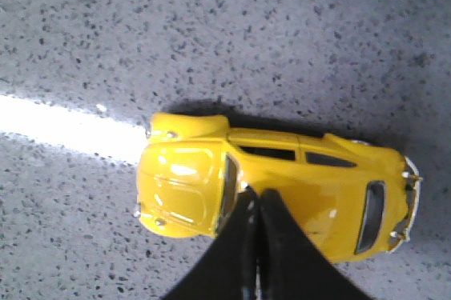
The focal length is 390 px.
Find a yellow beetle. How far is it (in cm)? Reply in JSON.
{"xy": [351, 192], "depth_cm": 13.3}
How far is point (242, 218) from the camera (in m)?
0.096
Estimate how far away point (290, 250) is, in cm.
8.1
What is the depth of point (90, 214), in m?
0.168
